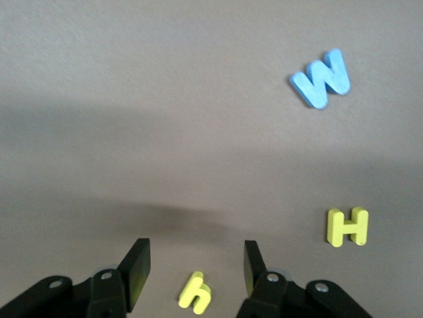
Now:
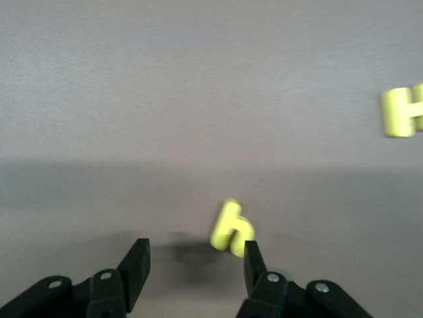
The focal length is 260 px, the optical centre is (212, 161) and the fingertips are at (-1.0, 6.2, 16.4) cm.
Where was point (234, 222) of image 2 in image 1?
[197, 290]
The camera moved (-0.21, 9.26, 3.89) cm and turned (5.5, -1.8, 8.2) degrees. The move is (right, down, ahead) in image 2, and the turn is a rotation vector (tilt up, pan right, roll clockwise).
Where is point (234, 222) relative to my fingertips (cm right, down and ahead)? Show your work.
Match in image 1: (197, 290)
Lens distortion: small
Without the rotation = (197, 290) rotated by (-5.5, 1.8, -8.2) degrees = (226, 323)
Parallax in y = 323 - 222 = 101 px
Pixels from centre = 323 - 161 = 162 px
Depth = (focal length · move down - pixels from centre · move ahead) / parallax = (260 · 9.26 - 162 · 3.89) / 101 = (2407.6 - 630.18) / 101 = 1777.42 / 101 = 17.6 cm
Right of the camera = (x - centre x) · depth / focal length = (234 - 212) · 17.6 / 260 = 1.5 cm
Down from the camera = (y - centre y) · depth / focal length = (222 - 161) · 17.6 / 260 = 4.1 cm
Offset = (right, down, depth) - fingertips = (1.5, 4.1, 17.6) - (-1.0, 6.2, 16.4) = (2.5, -2.1, 1.2) cm
If I closed now, would that point be between the fingertips? no
